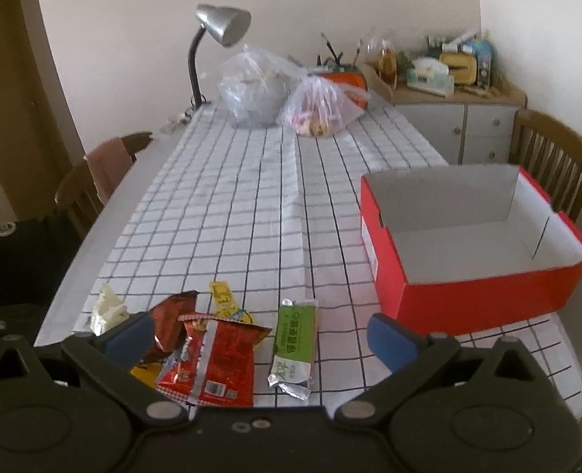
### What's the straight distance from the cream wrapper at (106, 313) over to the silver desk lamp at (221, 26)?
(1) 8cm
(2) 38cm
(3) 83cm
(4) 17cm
3

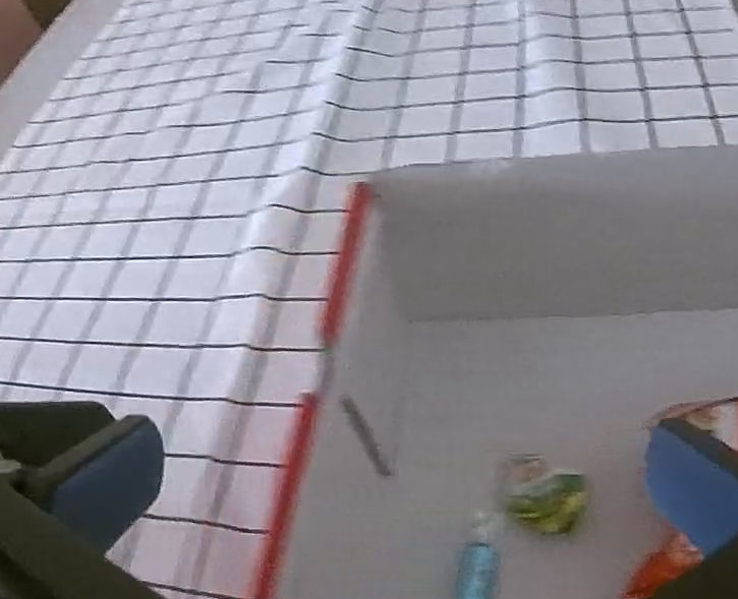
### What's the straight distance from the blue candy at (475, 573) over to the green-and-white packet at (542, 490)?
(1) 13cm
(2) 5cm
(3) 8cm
2

